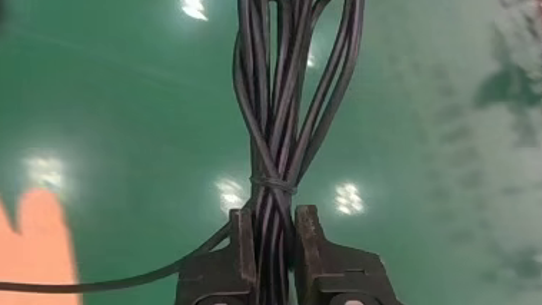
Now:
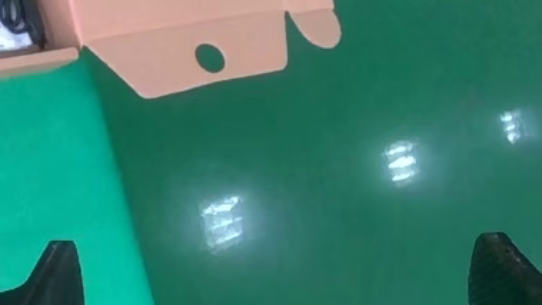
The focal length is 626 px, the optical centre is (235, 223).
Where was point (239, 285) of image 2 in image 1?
out of view
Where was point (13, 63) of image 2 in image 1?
out of view
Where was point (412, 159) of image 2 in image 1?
out of view
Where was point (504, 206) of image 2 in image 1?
out of view
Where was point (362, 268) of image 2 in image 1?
out of view
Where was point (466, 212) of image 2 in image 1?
out of view
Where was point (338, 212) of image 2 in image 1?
out of view
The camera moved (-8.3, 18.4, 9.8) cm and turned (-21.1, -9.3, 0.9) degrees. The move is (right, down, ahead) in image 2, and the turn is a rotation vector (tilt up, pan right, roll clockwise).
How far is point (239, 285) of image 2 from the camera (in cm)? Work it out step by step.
In image 1: out of view, so can't triangulate
Depth by eye ≈ 53.1 cm
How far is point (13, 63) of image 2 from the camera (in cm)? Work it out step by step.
In image 1: out of view, so can't triangulate
Depth by eye ≈ 39.4 cm
